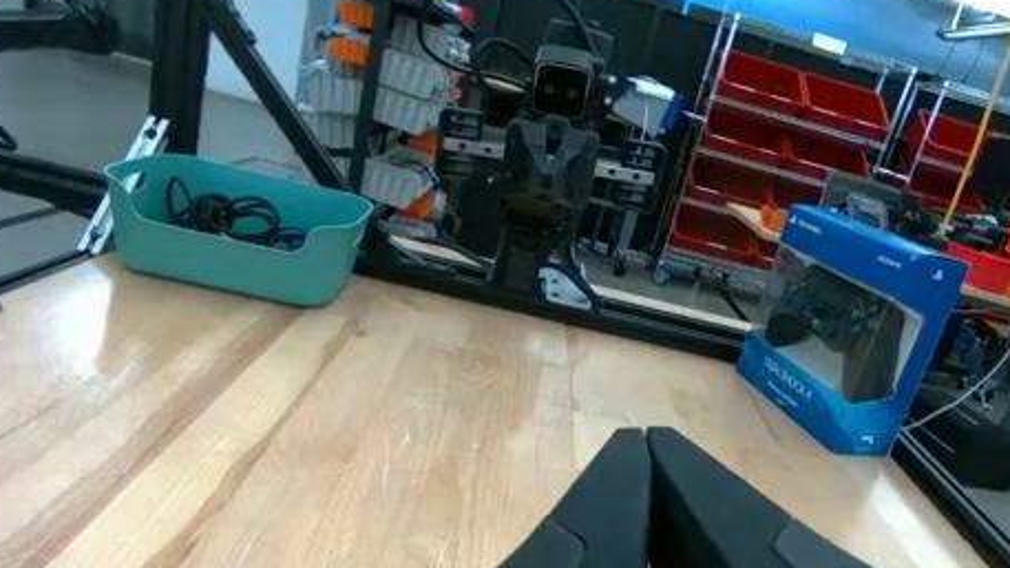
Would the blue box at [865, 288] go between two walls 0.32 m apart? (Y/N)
Y.
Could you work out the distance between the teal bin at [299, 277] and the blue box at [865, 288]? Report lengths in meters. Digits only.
0.462
